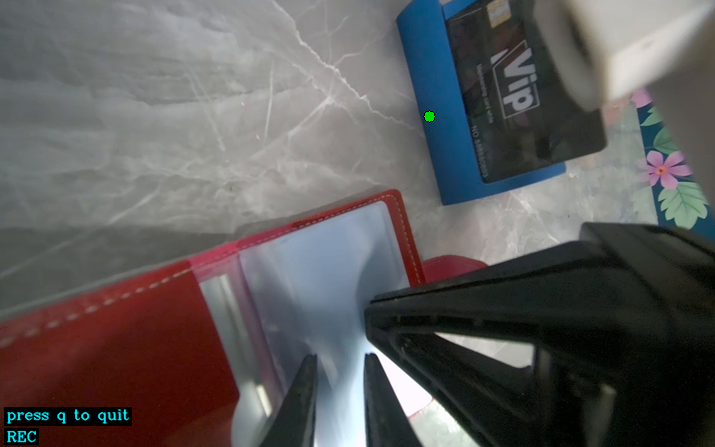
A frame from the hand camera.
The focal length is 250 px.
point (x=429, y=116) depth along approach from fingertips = 9 centimeters.
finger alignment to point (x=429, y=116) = Right 5 centimeters; up 8 centimeters.
